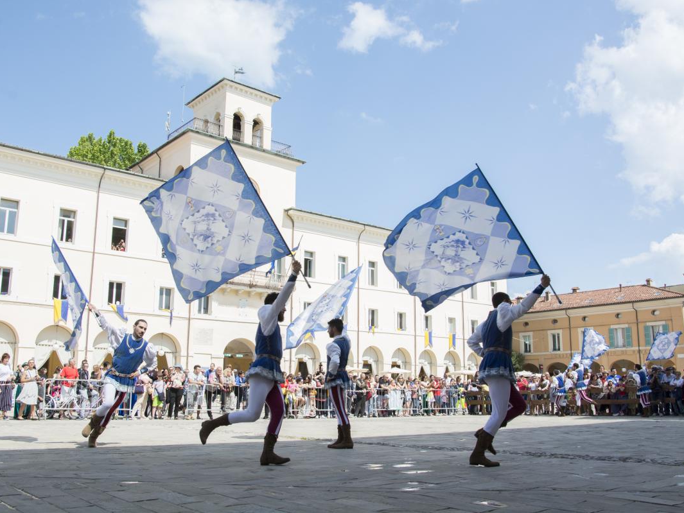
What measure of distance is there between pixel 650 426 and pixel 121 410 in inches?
604

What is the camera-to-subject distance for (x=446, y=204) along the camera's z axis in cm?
1020

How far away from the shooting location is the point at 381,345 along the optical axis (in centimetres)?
4690

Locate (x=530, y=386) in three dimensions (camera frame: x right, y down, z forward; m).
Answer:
(8.28, 5.73, 28.31)

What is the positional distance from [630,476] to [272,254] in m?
4.93

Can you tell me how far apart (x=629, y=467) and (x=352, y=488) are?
352 cm

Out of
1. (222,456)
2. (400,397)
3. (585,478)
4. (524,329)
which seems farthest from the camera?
(524,329)

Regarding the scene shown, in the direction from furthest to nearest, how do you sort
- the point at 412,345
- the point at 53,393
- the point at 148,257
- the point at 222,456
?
the point at 412,345 > the point at 148,257 > the point at 53,393 > the point at 222,456

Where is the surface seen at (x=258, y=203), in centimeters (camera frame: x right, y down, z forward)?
(-118, -74, 900)

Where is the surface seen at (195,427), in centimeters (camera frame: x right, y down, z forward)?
(-349, 407, 1520)

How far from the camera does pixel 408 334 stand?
48.9 metres

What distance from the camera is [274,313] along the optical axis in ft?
23.8

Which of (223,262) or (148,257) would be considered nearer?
(223,262)

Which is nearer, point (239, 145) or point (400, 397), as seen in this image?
point (400, 397)

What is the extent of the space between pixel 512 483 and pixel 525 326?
62636 mm

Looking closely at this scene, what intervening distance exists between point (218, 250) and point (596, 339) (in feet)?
78.2

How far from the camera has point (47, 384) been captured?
19.9 m

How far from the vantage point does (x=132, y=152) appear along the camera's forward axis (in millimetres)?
51954

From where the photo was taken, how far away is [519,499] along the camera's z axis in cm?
486

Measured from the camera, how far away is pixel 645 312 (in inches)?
2221

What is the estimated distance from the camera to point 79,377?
21.1 meters

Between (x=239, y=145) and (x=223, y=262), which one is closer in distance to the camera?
(x=223, y=262)

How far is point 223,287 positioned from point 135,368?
92.5ft
